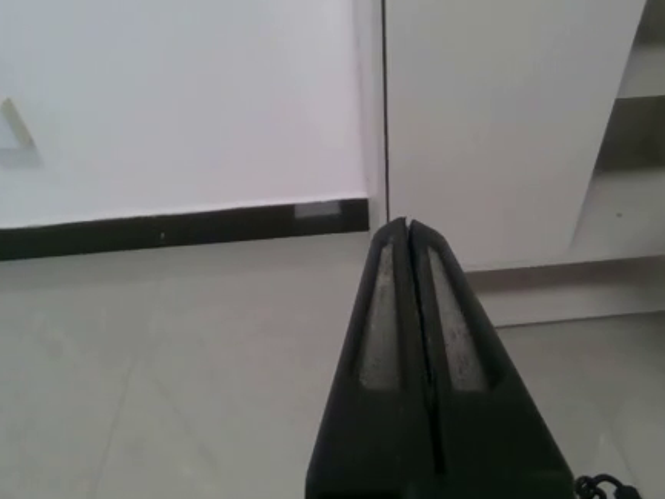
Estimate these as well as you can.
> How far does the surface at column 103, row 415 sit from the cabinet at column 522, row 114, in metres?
0.581 metres
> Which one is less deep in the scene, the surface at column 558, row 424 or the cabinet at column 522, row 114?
the cabinet at column 522, row 114
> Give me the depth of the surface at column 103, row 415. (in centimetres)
61.6 centimetres
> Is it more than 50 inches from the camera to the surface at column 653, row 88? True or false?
false
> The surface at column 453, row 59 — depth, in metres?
0.421 metres
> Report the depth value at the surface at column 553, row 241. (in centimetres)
56.1 centimetres
